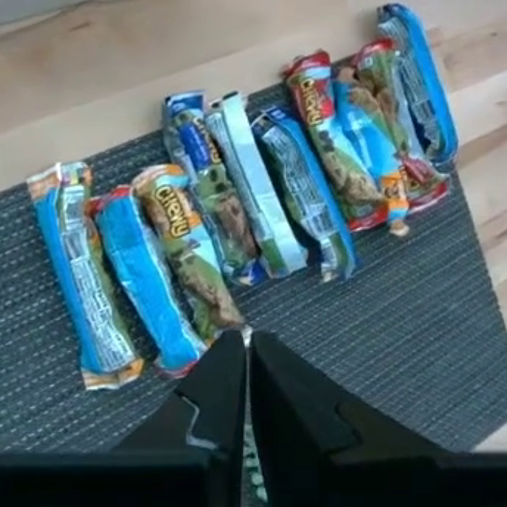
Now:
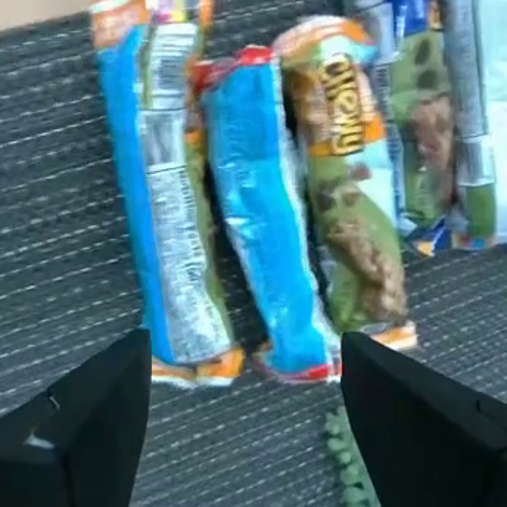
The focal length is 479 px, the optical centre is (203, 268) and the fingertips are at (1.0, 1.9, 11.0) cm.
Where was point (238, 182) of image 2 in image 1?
[123, 260]
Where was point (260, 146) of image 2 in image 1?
[132, 240]
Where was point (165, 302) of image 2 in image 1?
[90, 335]
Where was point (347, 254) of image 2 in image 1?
[195, 291]
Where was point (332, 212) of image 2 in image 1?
[181, 269]
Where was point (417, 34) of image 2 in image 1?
[208, 167]
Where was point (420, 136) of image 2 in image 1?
[223, 218]
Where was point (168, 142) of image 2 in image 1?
[79, 246]
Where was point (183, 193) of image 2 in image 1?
[92, 272]
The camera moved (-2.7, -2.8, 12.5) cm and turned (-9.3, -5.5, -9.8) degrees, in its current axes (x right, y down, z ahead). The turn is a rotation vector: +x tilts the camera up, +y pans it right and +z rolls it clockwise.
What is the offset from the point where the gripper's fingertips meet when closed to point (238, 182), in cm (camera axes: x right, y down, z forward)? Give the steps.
In image 1: (123, 260)
Lens distortion: small
Corrected for the turn = (123, 260) rotated by (9.3, 5.5, 9.8) degrees = (178, 172)
Disparity in x = 178 - 238 = -60 px
Pixels from centre = 178 - 203 = -25 px
Depth = (focal length * move right - pixels from centre * move ahead) / disparity = (479 * (-2.7) - (-25) * 12.5) / (-60) = (-1293.3 - (-312.5)) / (-60) = -980.8 / (-60) = 16.3 cm
Right of the camera = (x - centre x) * depth / focal length = (238 - 203) * 16.3 / 479 = 1.2 cm
Down from the camera = (y - centre y) * depth / focal length = (182 - 268) * 16.3 / 479 = -2.9 cm
Offset = (right, down, depth) - fingertips = (1.2, -2.9, 16.3) - (1.0, 1.9, 11.0) = (0.2, -4.8, 5.3) cm
Between the fingers? no
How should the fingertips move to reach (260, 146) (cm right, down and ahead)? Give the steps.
In image 1: (132, 240)
Lens distortion: small
Corrected for the turn = (132, 240) rotated by (9.3, 5.5, 9.8) degrees = (190, 153)
Disparity in x = 190 - 260 = -70 px
Pixels from centre = 190 - 203 = -13 px
Depth = (focal length * move right - pixels from centre * move ahead) / disparity = (479 * (-2.7) - (-13) * 12.5) / (-70) = (-1293.3 - (-162.5)) / (-70) = -1130.8 / (-70) = 16.2 cm
Right of the camera = (x - centre x) * depth / focal length = (260 - 203) * 16.2 / 479 = 1.9 cm
Down from the camera = (y - centre y) * depth / focal length = (146 - 268) * 16.2 / 479 = -4.1 cm
Offset = (right, down, depth) - fingertips = (1.9, -4.1, 16.2) - (1.0, 1.9, 11.0) = (0.9, -6.0, 5.2) cm
Between the fingers? no
